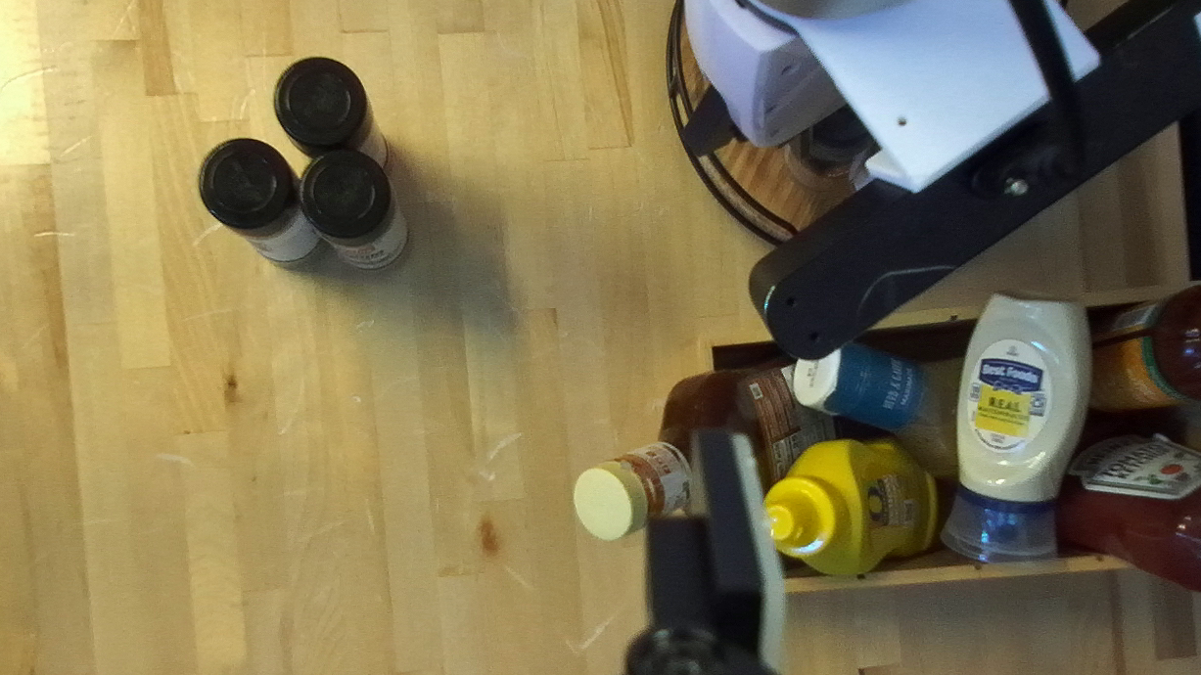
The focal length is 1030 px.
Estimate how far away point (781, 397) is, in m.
0.552
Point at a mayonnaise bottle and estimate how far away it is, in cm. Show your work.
Position in the image: (1027, 354)
Endpoints: (1003, 559), (1036, 297)
Span in the image = √((1036 - 1003)² + (559 - 297)²) = 264 px
Real span ≈ 13.5 cm
Depth = focal length × real span / span in the image = 1030 × 13.5 / 264 = 52.7 cm
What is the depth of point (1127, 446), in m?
0.540
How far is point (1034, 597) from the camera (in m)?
0.652
